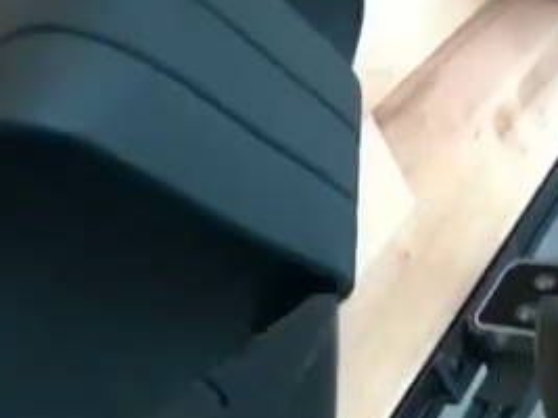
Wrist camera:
Question: does the point at (x=504, y=115) exceed 20 inches in distance from the camera
(yes/no)
Answer: no

Question: dist the point at (x=504, y=115) to the point at (x=235, y=74) (inches)? Round it.
Answer: Between the point at (x=504, y=115) and the point at (x=235, y=74), the distance is 8 inches.

Question: Camera distance of the point at (x=377, y=59) (inches)? Round it.
Answer: The depth of the point at (x=377, y=59) is 10 inches.

